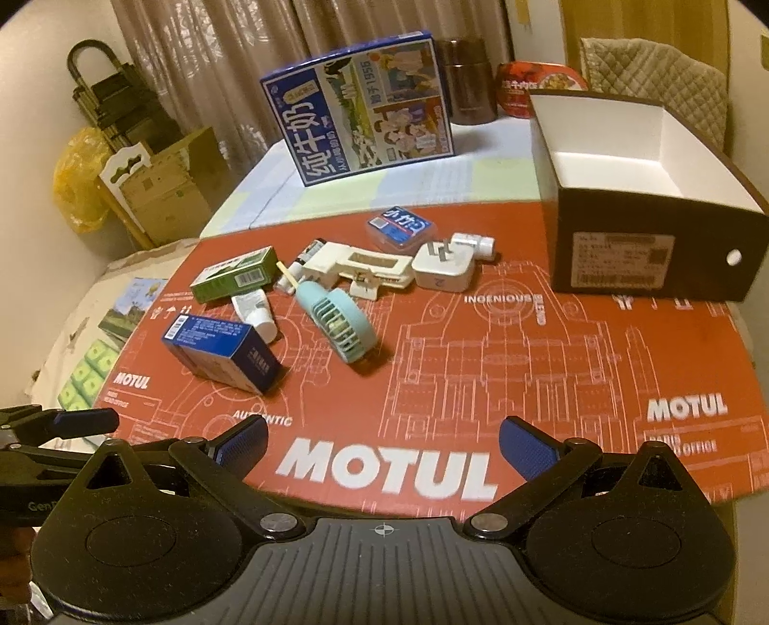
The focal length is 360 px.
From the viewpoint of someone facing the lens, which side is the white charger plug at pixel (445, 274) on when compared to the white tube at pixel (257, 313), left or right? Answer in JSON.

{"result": "left"}

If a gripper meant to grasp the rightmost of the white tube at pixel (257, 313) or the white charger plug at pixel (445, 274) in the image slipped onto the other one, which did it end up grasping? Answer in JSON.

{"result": "the white tube"}

